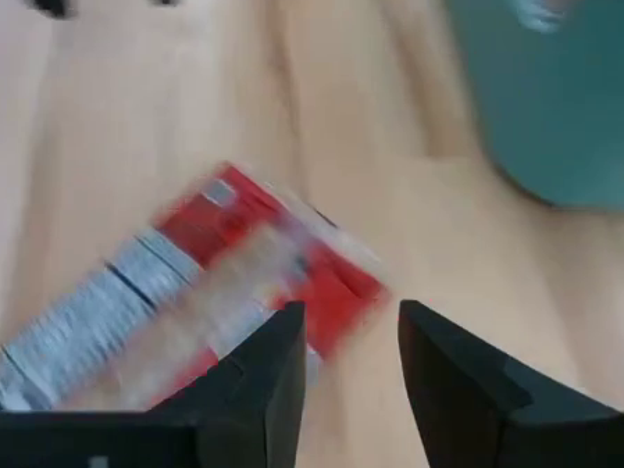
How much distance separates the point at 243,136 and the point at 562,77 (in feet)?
0.501

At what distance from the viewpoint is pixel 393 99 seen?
0.882ft

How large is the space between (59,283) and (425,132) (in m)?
0.204

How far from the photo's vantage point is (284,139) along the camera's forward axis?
0.806 ft

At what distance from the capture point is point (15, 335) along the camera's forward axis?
0.600 ft

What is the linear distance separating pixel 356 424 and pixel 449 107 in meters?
0.189

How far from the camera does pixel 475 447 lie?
6.6 cm

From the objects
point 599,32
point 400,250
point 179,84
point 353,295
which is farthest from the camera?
point 179,84

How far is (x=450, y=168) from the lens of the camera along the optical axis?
9.78 inches

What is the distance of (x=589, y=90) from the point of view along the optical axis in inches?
6.86

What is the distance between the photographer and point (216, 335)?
7.40 inches

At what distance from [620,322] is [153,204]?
0.770ft

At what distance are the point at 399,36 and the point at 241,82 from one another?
112 mm

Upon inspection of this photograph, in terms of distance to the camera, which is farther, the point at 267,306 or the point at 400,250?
the point at 400,250

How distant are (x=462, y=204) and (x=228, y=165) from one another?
0.408 ft

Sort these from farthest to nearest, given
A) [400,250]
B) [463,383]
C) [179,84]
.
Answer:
[179,84] → [400,250] → [463,383]

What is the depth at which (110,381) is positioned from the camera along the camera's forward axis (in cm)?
17.6

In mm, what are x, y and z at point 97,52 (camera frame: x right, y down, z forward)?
(-125, -106, 262)

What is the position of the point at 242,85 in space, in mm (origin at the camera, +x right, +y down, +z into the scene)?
(-40, -86, 261)

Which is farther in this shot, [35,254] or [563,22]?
[35,254]

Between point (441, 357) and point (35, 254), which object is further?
point (35, 254)

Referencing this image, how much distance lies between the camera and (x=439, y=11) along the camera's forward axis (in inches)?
12.28

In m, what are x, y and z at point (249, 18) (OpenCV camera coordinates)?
(-0.040, -0.138, 0.289)
